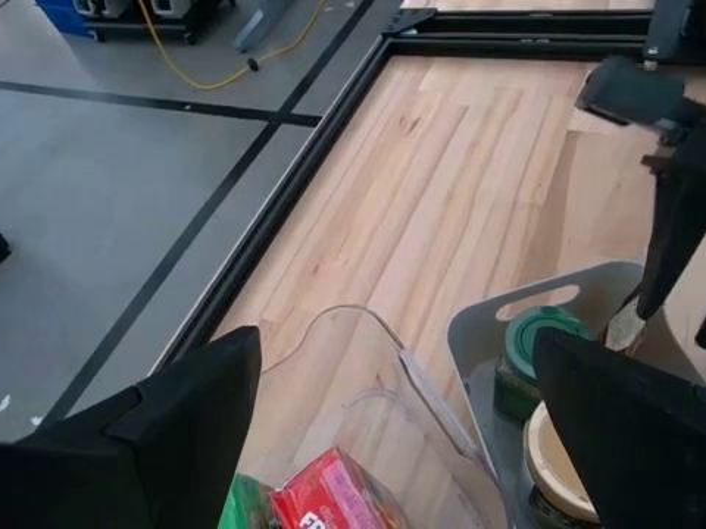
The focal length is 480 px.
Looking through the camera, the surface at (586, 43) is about 0.54 m away.
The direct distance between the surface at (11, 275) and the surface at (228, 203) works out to 0.95 m.
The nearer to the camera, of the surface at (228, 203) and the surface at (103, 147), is the surface at (228, 203).
